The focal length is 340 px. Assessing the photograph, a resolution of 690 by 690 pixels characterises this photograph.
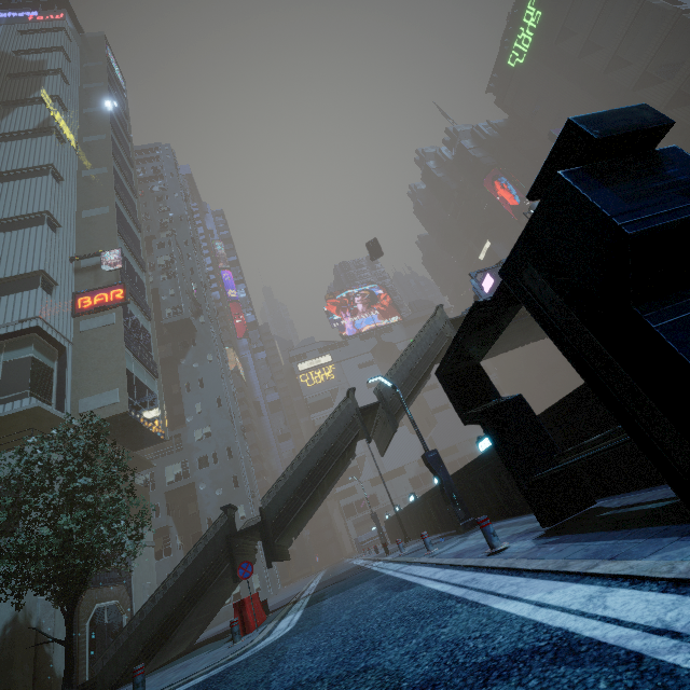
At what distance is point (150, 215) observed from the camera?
52.5 m

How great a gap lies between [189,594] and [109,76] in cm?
5895

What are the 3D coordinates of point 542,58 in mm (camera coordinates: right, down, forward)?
(36270, -52478, 63250)

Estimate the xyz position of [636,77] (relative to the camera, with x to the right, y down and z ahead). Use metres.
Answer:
(43.06, -39.56, 50.94)

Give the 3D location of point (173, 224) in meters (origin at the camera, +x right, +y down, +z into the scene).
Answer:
(-26.79, -18.73, 53.75)

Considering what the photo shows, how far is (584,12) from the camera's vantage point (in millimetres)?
55312

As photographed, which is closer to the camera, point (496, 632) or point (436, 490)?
point (496, 632)

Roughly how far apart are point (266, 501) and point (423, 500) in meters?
9.42

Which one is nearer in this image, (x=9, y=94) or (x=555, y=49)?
(x=9, y=94)

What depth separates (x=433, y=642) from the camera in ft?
11.0

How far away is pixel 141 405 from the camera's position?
916 inches

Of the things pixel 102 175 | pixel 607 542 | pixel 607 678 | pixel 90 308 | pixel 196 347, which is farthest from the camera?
pixel 196 347

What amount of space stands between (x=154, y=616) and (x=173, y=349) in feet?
112

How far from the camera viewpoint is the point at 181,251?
1977 inches

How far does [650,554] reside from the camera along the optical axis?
123 inches

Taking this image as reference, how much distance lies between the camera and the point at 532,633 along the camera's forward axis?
2631 mm

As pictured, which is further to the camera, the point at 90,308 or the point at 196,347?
the point at 196,347

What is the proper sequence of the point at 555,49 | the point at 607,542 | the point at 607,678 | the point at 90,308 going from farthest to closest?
the point at 555,49 > the point at 90,308 > the point at 607,542 > the point at 607,678

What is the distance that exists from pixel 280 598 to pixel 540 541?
21.9 meters

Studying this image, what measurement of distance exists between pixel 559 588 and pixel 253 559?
17163 millimetres

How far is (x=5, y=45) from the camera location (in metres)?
38.3

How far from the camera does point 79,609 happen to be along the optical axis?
15.9m

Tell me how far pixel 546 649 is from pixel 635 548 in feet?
6.30
